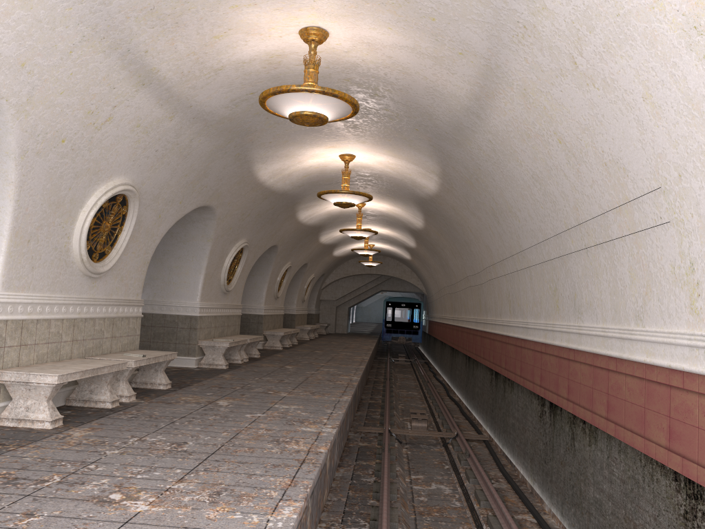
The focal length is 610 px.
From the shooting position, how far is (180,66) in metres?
6.22

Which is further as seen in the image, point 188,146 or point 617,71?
point 188,146

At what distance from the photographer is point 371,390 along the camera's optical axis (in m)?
17.6

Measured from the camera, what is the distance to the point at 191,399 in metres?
7.74

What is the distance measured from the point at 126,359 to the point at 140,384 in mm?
1367

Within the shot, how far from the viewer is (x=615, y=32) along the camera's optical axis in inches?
147

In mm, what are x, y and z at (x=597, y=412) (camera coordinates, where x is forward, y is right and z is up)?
(5639, 2267, -1370)

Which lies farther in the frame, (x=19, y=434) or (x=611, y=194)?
(x=19, y=434)

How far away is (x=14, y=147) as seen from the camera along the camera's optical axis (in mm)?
5304

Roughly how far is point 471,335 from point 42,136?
11028 mm

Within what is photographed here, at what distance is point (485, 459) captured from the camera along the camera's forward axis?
9.85m

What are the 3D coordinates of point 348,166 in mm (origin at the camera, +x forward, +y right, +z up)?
(10953, -80, 1760)

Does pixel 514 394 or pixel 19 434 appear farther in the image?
pixel 514 394

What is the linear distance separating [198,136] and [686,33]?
6080mm

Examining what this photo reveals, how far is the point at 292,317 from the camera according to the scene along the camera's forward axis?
23.5 metres

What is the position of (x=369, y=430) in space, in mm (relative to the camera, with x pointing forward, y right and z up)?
(11231, 310, -3046)

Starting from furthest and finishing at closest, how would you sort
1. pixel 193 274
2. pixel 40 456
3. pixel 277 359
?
pixel 277 359, pixel 193 274, pixel 40 456

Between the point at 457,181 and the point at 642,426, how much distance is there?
560cm

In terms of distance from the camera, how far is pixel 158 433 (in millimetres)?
5686

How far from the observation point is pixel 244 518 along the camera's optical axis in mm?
3565

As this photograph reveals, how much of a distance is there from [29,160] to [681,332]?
18.1ft

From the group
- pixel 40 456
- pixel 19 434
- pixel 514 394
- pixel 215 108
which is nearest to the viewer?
pixel 40 456

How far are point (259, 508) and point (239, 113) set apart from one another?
217 inches
